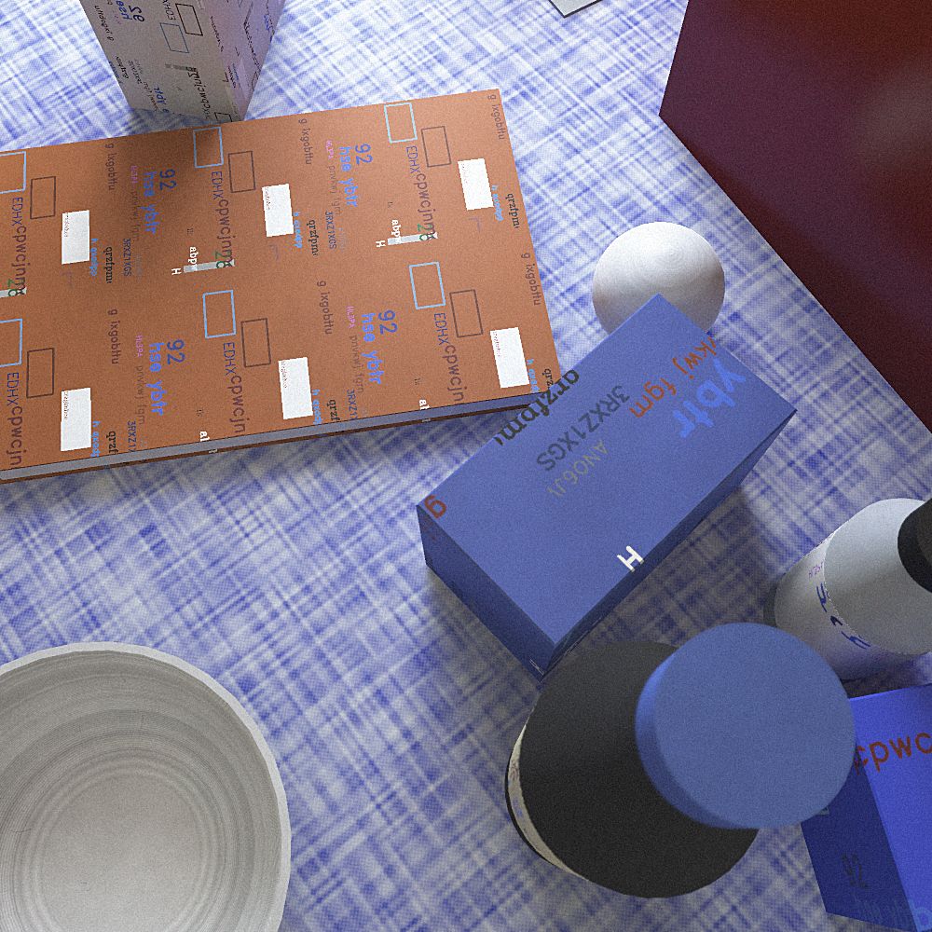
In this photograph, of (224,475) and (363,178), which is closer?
(224,475)

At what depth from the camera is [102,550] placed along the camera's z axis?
38.9 cm

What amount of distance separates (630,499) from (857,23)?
0.19 meters

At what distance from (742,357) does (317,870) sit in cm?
28.1

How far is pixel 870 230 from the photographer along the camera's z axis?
0.38m

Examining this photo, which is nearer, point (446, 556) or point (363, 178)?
point (446, 556)

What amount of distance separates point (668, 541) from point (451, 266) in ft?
0.56

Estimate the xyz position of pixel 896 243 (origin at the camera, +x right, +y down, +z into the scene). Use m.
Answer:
(0.172, -0.089, 0.368)

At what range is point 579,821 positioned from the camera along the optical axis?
0.665ft

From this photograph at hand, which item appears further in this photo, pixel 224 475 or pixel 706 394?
pixel 224 475

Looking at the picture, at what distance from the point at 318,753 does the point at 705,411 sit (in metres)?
0.20

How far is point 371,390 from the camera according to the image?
40.0 centimetres

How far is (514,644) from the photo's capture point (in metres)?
0.35

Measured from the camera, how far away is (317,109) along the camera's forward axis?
475mm

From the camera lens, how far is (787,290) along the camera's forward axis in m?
0.43

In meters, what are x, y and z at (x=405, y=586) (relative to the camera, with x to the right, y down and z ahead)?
(-0.025, 0.050, 0.383)

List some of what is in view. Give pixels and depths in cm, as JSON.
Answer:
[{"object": "bottle", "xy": [678, 757], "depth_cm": 13.7}]

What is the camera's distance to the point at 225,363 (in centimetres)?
40.5
